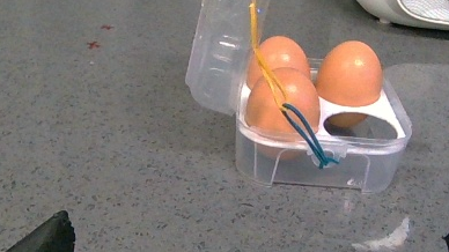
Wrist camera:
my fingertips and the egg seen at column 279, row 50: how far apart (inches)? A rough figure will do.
8 in
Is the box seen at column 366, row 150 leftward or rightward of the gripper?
right
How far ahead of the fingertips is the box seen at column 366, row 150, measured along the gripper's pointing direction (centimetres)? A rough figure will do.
13 cm
